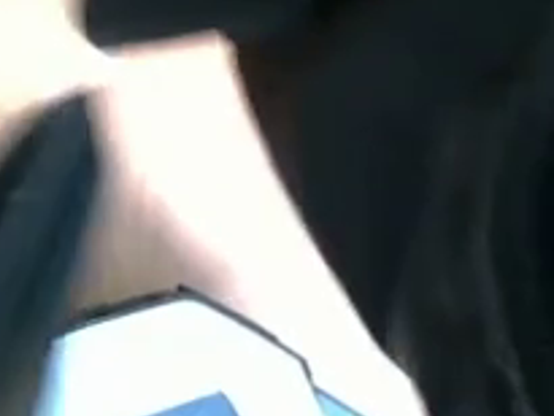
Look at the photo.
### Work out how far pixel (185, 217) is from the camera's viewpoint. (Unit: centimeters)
approx. 115.6 centimeters

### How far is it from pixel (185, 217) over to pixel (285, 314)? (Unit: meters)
approx. 0.191 meters

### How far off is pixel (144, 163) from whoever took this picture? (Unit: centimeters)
approx. 113.5 centimeters

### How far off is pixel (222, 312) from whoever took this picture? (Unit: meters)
approx. 0.911 meters

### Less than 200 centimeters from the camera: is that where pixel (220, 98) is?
yes

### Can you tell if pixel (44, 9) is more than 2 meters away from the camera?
no

